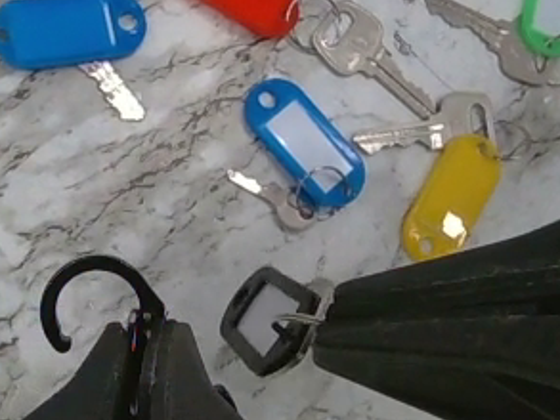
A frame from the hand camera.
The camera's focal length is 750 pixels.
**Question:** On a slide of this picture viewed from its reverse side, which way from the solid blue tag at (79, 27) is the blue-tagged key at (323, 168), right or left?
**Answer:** Left

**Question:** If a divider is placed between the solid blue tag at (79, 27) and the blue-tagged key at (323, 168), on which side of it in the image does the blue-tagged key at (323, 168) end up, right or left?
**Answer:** Right

